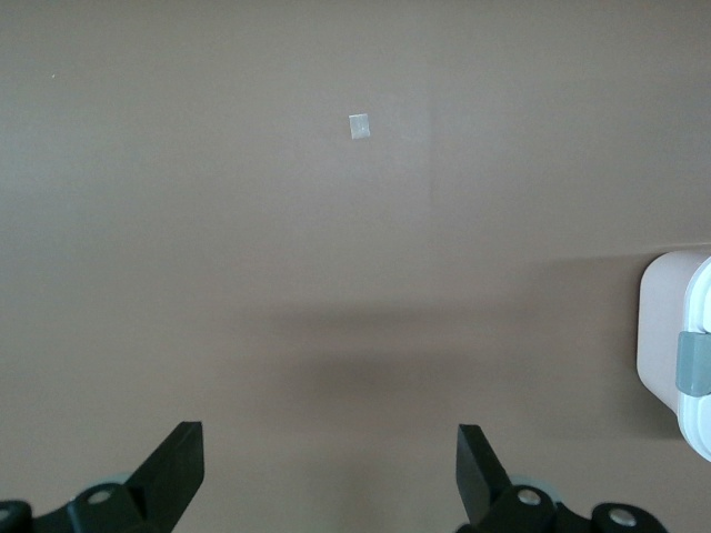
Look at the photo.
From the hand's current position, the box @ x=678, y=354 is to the right.
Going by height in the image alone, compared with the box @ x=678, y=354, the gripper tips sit lower.
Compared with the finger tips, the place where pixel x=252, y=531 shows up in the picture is lower.
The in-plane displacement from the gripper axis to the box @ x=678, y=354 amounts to 34 cm to the right and 5 cm down.
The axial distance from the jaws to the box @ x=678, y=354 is 28 cm.
